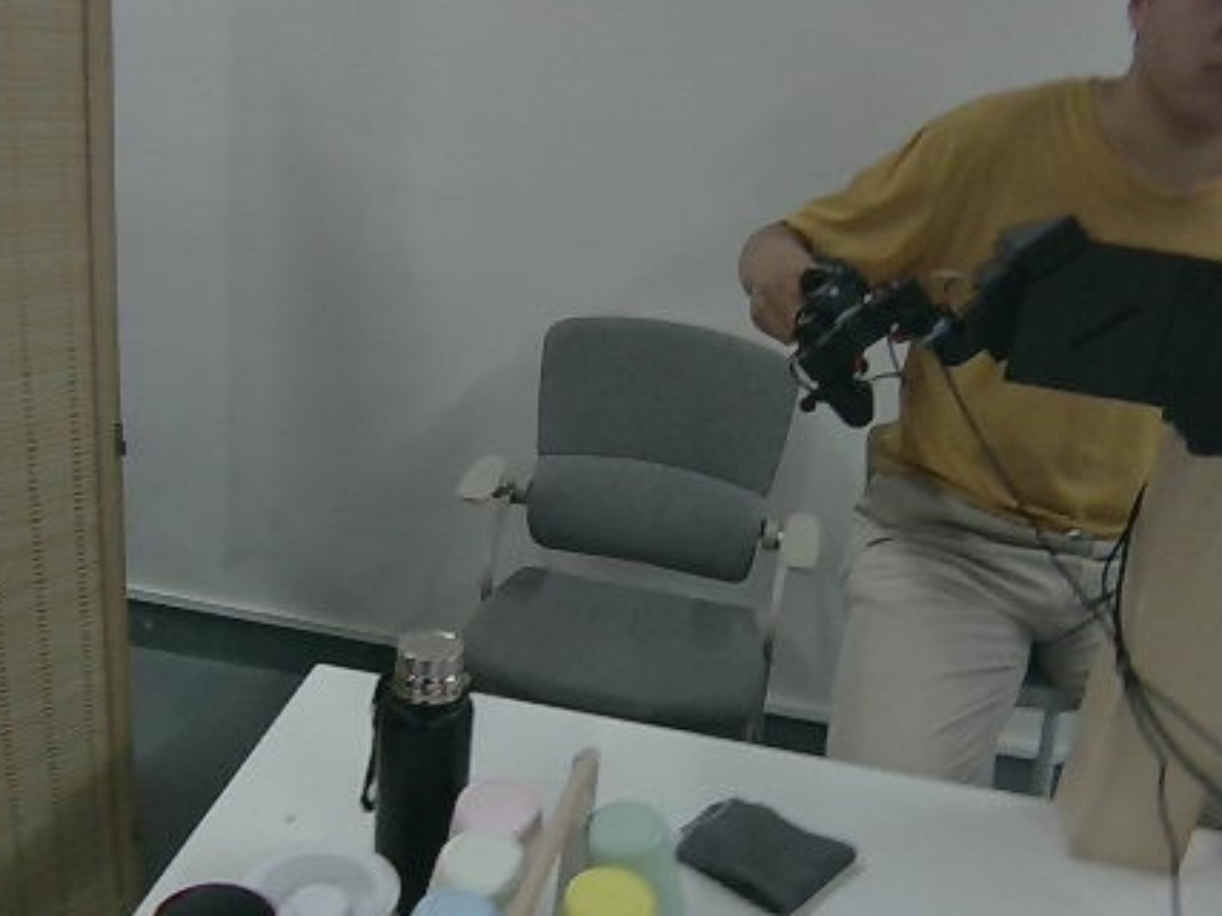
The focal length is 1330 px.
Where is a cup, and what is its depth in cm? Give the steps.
Pixel: (628, 834)
Endpoints: (598, 809), (682, 899)
Apparent span = sqrt((682 - 598)**2 + (899 - 809)**2) = 123 px
Real span ~ 8.7 cm
Depth = focal length * real span / apparent span = 1330 * 8.7 / 123 = 94.1 cm
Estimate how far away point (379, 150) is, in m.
2.467
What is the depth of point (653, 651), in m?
2.179
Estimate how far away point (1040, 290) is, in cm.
101.9
